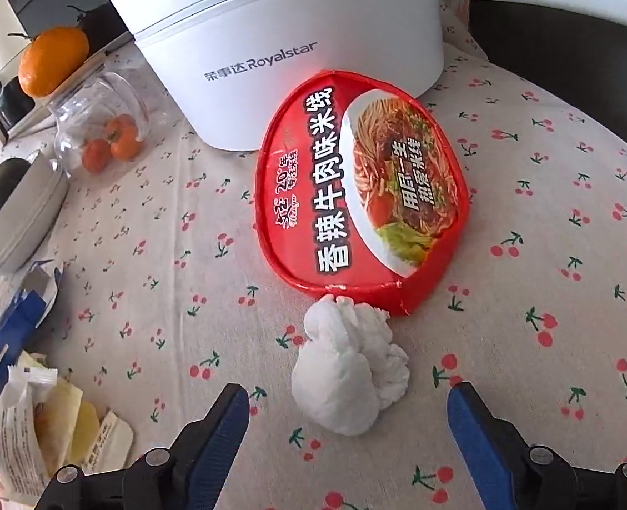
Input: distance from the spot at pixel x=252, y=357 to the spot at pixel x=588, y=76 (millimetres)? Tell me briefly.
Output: ~450 mm
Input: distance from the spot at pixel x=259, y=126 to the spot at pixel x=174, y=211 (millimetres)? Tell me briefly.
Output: ~89 mm
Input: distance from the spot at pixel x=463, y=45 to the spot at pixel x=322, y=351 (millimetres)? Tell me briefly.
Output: ~436 mm
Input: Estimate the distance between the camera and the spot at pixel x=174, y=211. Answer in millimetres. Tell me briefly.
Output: Roughly 236 mm from the viewpoint.
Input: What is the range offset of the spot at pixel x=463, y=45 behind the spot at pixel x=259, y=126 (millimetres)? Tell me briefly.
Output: 152 mm farther.
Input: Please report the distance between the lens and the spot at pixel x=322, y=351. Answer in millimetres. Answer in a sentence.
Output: It's 105 mm away.
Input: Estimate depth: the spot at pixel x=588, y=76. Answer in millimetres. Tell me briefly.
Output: Maybe 265 mm.
